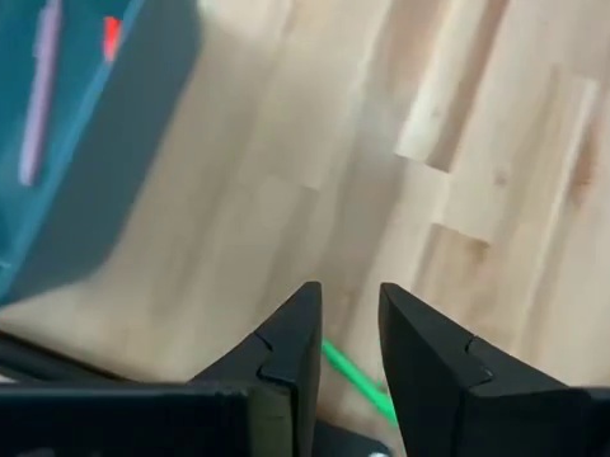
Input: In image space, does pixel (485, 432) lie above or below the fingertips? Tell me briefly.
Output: In the image, pixel (485, 432) is below the fingertips.
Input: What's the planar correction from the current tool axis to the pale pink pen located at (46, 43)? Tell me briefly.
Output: Shift 0.218 meters to the left and 0.084 meters up.
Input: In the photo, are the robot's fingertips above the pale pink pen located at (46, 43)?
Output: Nope.
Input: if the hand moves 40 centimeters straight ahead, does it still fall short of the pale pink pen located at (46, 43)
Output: Nope
